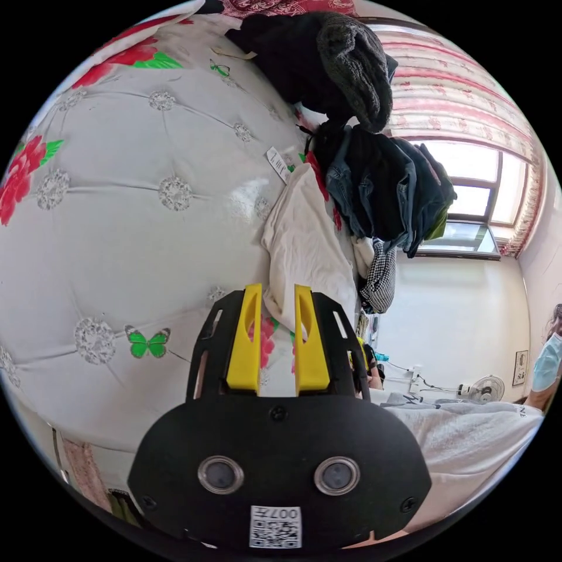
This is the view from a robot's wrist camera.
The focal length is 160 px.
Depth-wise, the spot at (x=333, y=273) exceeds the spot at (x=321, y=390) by 36.4cm.
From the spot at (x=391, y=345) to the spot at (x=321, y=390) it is 200.5cm.
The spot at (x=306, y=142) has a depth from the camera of 31.4cm.
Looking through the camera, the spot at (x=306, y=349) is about 7.5cm away.
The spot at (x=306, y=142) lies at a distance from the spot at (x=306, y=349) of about 45.6cm.
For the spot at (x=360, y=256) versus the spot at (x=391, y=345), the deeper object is the spot at (x=391, y=345).
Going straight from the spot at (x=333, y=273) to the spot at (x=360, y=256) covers 30.5cm.
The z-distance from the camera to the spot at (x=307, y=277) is 31.1cm.
